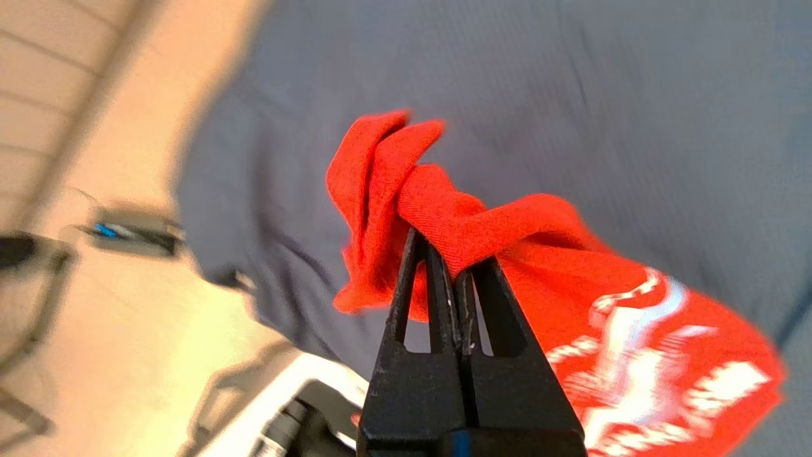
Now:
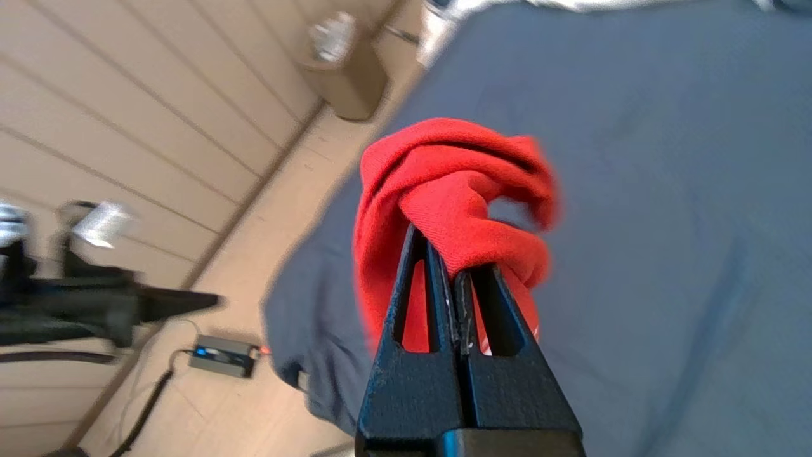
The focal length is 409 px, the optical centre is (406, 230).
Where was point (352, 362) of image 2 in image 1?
[319, 275]
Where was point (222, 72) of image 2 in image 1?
out of view
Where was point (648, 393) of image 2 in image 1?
[743, 313]
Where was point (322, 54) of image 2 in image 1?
out of view
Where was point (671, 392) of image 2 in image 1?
[774, 311]
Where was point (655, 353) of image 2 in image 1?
[761, 260]
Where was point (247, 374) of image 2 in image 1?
[171, 254]
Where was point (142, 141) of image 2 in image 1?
out of view
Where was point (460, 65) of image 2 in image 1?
out of view
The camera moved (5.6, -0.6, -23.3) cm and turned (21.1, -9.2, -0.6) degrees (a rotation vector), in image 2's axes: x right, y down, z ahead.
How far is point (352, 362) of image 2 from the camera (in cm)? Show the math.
In image 1: (319, 275)
Lens distortion: small
With the camera's turn undone = (319, 275) rotated by (-21.1, 9.2, 0.6) degrees = (379, 438)
Disparity in y = 438 - 362 = 76 px
Pixels from centre = 438 - 230 = 208 px
Depth = (focal length * move down - pixels from centre * move ahead) / disparity = (409 * (-0.6) - 208 * (-23.3)) / 76 = (-245.4 - (-4846.4)) / 76 = 4601 / 76 = 60.5 cm
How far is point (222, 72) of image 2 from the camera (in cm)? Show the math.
In image 1: out of view, so can't triangulate
Depth ~ 118.7 cm
